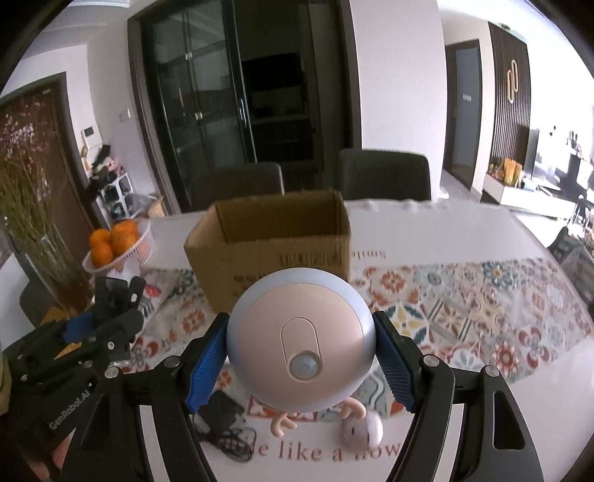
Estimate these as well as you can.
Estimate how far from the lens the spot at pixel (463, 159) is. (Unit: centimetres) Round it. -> approximately 269 cm
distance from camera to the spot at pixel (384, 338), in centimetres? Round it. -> approximately 9 cm
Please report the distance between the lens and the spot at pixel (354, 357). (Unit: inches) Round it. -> approximately 3 in
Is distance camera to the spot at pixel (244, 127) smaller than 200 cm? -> yep
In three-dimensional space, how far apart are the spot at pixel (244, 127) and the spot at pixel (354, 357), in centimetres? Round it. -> approximately 161 cm
